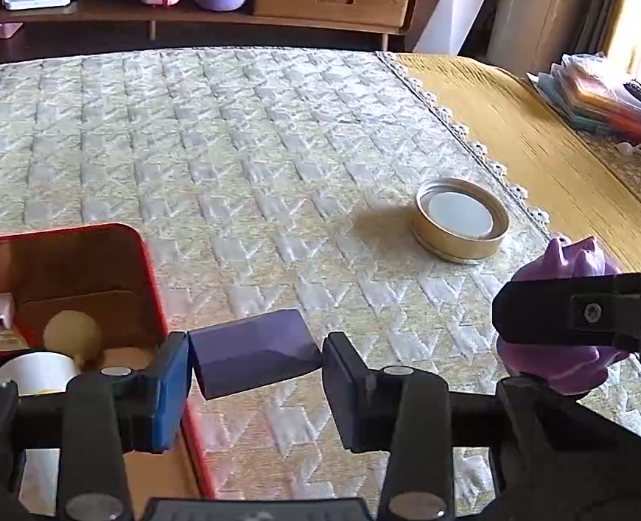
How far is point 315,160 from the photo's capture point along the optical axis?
0.461 metres

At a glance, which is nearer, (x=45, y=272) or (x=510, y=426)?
(x=510, y=426)

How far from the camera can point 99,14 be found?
145.3 cm

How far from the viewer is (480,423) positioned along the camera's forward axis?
9.3 centimetres

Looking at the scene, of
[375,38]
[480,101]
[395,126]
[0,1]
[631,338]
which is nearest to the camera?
[631,338]

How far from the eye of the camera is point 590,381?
0.497ft

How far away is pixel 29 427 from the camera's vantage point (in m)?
0.082

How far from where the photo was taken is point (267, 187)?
0.424 metres

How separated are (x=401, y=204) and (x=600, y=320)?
324 millimetres

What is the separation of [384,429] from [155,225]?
30.2 centimetres

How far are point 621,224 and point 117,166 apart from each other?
463 millimetres

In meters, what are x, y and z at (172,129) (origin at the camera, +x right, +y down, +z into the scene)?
(-0.129, -0.114, 0.460)

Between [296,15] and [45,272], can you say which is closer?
[45,272]

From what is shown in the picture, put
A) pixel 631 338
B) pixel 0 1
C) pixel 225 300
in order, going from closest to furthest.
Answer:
pixel 631 338
pixel 225 300
pixel 0 1

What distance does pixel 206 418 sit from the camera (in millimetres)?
273

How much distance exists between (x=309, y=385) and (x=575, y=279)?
19.7 centimetres

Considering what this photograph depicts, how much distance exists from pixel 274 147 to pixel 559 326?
1.202ft

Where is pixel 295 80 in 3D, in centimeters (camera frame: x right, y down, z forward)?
(-2.5, -19.0, 56.4)

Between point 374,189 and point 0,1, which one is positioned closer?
point 374,189

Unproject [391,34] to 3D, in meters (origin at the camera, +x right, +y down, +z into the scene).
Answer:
(0.255, -0.757, 1.753)

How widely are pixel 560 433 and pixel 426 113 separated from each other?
0.520 meters

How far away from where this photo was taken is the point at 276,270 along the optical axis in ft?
1.181

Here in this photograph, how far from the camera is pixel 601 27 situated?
1541 millimetres
